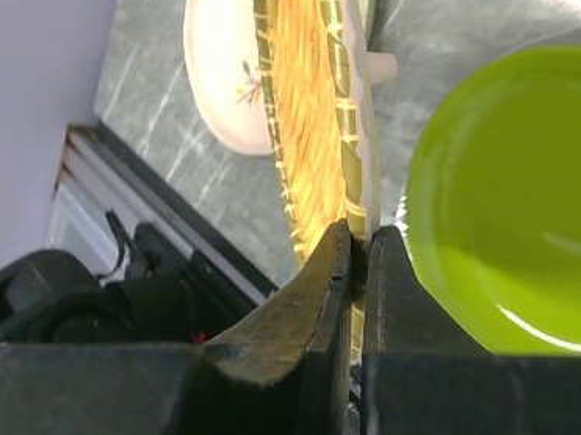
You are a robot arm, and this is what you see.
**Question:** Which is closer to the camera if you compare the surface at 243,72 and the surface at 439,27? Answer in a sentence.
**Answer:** Comparing the surface at 243,72 and the surface at 439,27, the smaller distance from the camera belongs to the surface at 439,27.

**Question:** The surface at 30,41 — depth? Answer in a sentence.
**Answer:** The photo places the surface at 30,41 at a depth of 65.5 cm.

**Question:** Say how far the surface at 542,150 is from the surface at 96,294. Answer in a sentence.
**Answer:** The actual distance between the surface at 542,150 and the surface at 96,294 is close to 33.4 cm.

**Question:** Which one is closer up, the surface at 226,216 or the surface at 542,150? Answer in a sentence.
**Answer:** Between the surface at 542,150 and the surface at 226,216, the nearer to the camera turns out to be the surface at 542,150.

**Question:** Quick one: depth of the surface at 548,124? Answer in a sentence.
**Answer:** From where the picture was taken, the surface at 548,124 is about 24.1 cm away.

